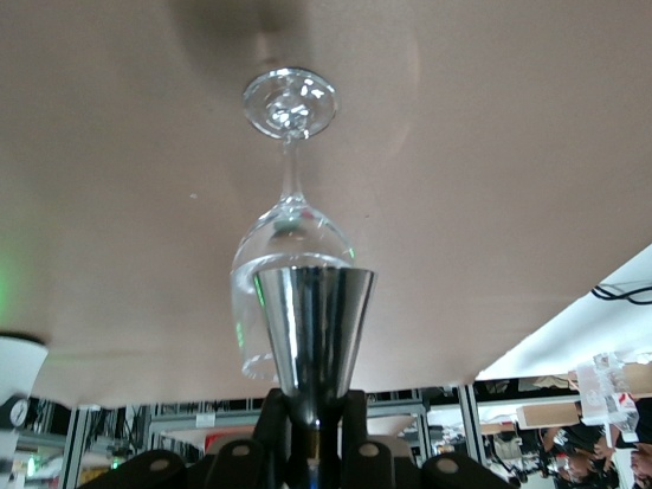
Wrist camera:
Prompt: Where along the depth axis is the point at (462, 167), counting from the camera?
Response: around 42.5 cm

Prompt: The point at (62, 193) or the point at (298, 462): which one is farther away from the camera?
Response: the point at (62, 193)

Prompt: Measure how far the point at (225, 181) and the point at (62, 193) are from each other.
Response: around 15.0 cm

Prompt: If I'm looking through this camera, how far away is the point at (471, 230)?
Response: around 53.2 cm

